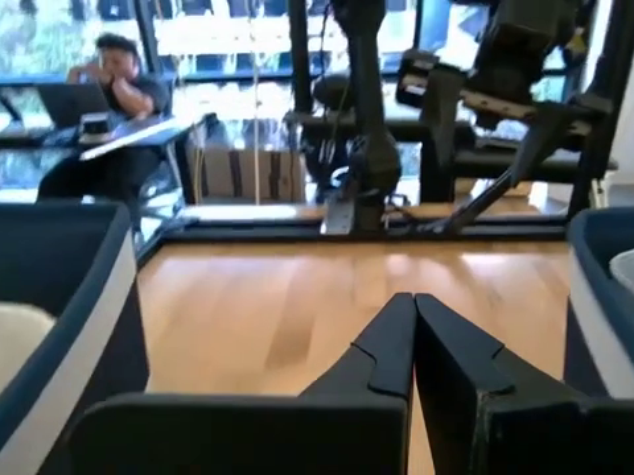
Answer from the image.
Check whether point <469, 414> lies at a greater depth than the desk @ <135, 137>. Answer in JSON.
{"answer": false}
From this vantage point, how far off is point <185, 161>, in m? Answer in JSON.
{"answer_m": 2.736}
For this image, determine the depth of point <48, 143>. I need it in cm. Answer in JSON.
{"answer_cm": 212.8}
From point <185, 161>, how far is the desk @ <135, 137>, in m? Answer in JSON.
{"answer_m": 0.561}
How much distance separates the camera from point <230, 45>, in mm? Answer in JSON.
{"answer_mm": 3006}
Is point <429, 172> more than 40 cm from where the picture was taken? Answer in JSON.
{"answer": true}
